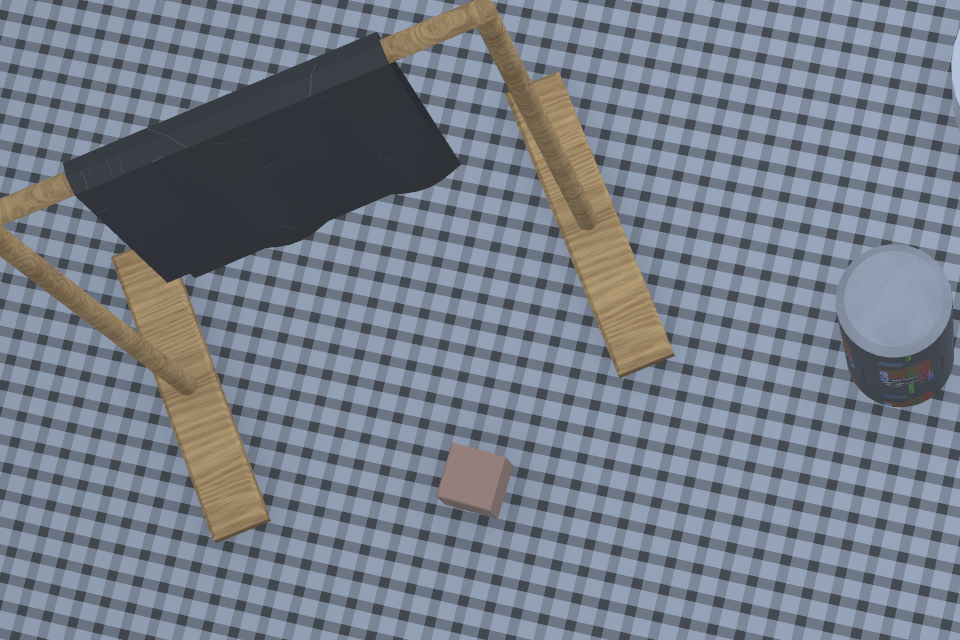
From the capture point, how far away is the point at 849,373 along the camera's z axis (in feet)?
5.108

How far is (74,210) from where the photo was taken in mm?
1638

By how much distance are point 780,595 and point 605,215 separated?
0.692 feet

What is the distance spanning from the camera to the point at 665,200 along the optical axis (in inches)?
62.60

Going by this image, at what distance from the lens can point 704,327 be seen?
1573 mm

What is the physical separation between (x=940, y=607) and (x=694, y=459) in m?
0.142

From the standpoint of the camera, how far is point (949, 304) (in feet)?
4.671

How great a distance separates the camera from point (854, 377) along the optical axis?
1.532 metres

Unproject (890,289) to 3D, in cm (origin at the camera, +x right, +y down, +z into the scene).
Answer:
(18.8, -1.4, 142.6)

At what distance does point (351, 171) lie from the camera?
52.85 inches

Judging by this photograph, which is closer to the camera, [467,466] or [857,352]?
[857,352]

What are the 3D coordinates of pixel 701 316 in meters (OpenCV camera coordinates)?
(0.112, -0.002, 1.575)

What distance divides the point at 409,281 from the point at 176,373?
0.435ft

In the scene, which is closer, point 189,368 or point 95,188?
point 95,188

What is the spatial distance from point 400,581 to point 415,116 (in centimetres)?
34.1

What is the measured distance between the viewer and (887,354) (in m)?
1.423

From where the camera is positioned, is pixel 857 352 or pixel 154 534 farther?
pixel 154 534
